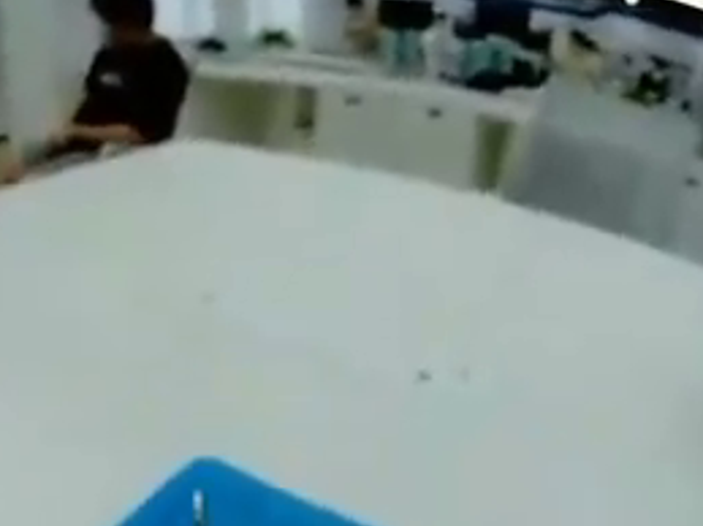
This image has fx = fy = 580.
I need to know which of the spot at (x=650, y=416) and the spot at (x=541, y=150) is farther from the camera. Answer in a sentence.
Of the spot at (x=650, y=416) and the spot at (x=541, y=150), the one farther from the camera is the spot at (x=541, y=150).
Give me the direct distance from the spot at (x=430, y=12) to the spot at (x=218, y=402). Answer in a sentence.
The direct distance between the spot at (x=430, y=12) and the spot at (x=218, y=402) works out to 16.6 feet.
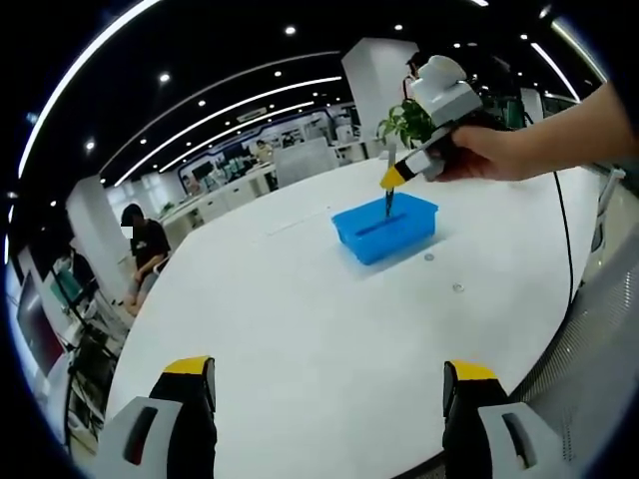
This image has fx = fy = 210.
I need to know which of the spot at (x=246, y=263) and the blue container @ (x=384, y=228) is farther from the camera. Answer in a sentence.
Of the spot at (x=246, y=263) and the blue container @ (x=384, y=228), the one farther from the camera is the spot at (x=246, y=263).
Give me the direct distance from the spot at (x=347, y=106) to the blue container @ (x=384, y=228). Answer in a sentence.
The direct distance between the spot at (x=347, y=106) and the blue container @ (x=384, y=228) works out to 17.5 feet.
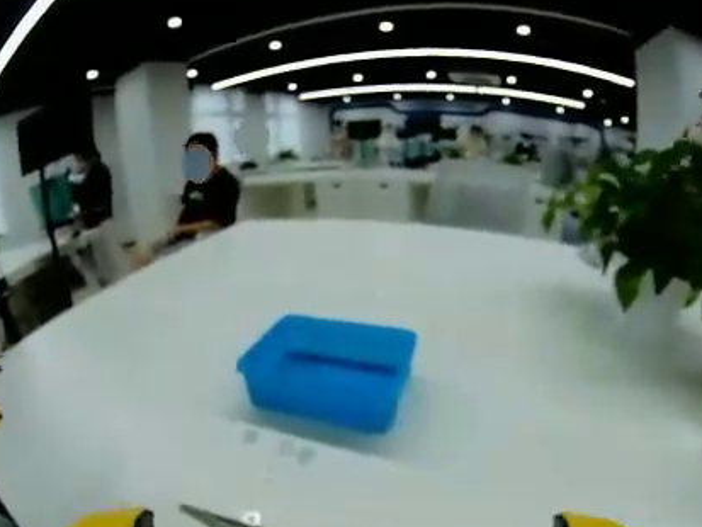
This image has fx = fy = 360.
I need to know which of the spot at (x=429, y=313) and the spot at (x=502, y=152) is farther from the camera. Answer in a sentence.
Of the spot at (x=429, y=313) and the spot at (x=502, y=152), the one farther from the camera is the spot at (x=502, y=152).
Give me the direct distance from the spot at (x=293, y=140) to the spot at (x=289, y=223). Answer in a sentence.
The direct distance between the spot at (x=293, y=140) and the spot at (x=289, y=223) works out to 15.7 feet.
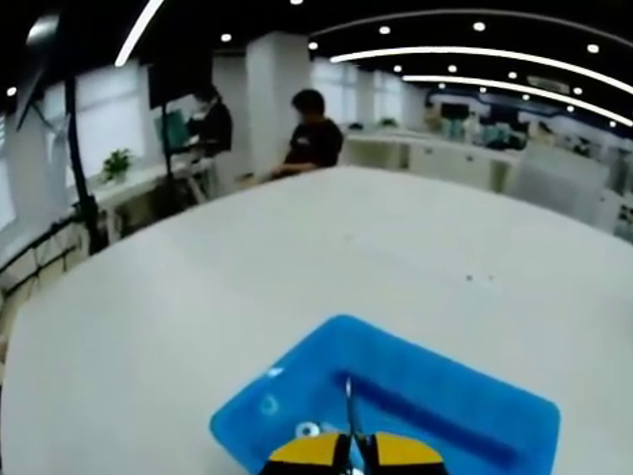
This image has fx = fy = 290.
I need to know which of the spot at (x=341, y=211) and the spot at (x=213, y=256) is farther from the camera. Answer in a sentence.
Of the spot at (x=341, y=211) and the spot at (x=213, y=256), the one farther from the camera is the spot at (x=341, y=211).
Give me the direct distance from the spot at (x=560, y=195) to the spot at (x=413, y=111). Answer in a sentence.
The direct distance between the spot at (x=560, y=195) and the spot at (x=413, y=111) works out to 16.7 feet.
